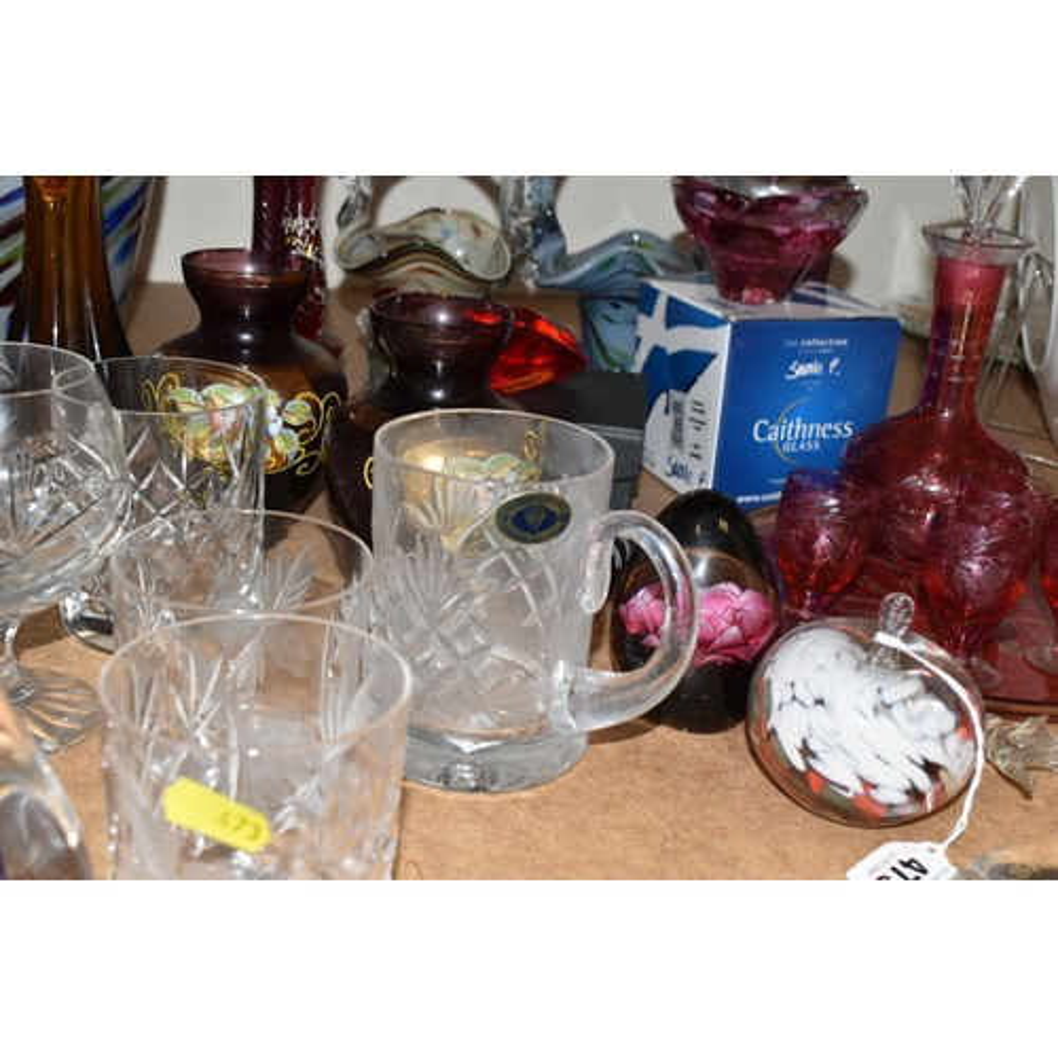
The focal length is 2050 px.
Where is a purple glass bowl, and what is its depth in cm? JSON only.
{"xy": [767, 227], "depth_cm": 103.6}
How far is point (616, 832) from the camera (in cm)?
77.6
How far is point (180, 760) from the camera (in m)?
0.65
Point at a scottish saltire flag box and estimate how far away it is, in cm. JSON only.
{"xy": [756, 384], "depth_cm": 102.1}
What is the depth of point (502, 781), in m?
0.79
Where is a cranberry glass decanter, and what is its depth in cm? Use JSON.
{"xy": [946, 390], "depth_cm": 96.7}
